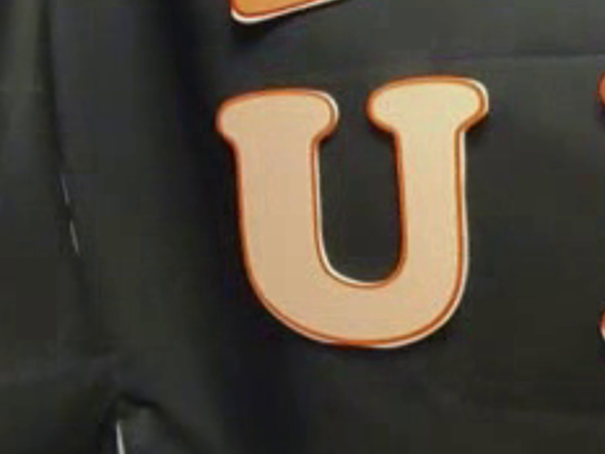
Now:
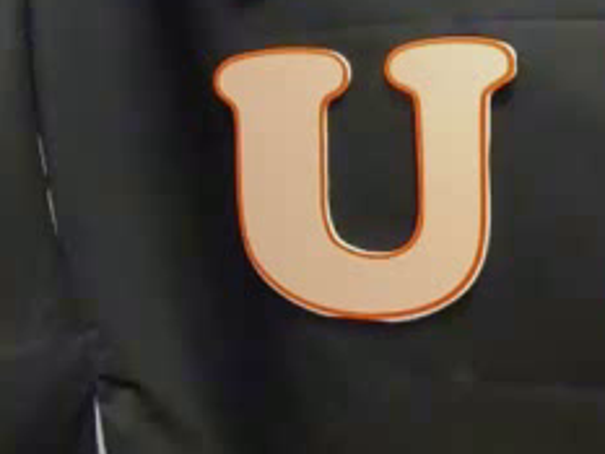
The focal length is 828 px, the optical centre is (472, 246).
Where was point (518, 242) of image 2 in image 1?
[495, 273]
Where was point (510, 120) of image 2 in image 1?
[484, 156]
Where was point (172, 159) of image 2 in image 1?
[185, 193]
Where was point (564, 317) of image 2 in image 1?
[542, 345]
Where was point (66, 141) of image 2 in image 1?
[85, 177]
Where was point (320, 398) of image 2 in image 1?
[324, 418]
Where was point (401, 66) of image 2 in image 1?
[382, 105]
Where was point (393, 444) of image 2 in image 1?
out of view
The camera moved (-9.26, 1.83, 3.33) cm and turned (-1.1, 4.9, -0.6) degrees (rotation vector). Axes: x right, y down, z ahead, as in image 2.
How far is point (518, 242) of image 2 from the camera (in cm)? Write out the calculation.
Same point in image 1: (495, 273)
Lens distortion: small
With the camera's turn undone = (495, 273) rotated by (1.1, -4.9, 0.6) degrees = (424, 257)
Parallax in x = 424 - 518 = -94 px
Pixels from centre = 424 - 472 = -48 px
Depth = (focal length * move right - pixels from centre * move ahead) / parallax = (828 * (-9.26) - (-48) * 3.33) / (-94) = (-7667.28 - (-159.84)) / (-94) = -7507.44 / (-94) = 79.9 cm
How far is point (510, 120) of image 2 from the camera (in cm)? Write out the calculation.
Same point in image 1: (484, 156)
Lens distortion: too large to triangulate
Estimated depth ~ 79.0 cm
